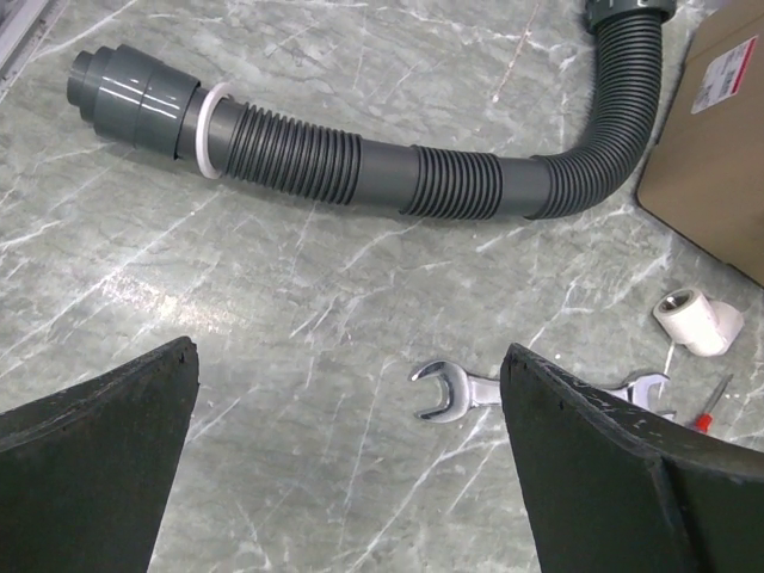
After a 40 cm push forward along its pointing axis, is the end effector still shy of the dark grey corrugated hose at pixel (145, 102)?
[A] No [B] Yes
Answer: [A]
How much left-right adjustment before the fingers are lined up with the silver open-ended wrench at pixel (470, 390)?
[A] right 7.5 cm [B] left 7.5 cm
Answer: [A]
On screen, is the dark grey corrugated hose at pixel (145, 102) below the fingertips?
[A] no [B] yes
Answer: [A]
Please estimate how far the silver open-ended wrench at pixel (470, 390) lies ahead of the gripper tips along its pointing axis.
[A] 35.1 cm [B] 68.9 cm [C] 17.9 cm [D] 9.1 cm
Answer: [D]
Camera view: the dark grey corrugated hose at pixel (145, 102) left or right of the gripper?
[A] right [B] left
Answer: [B]
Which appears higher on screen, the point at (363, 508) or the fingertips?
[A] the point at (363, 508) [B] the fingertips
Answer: [B]
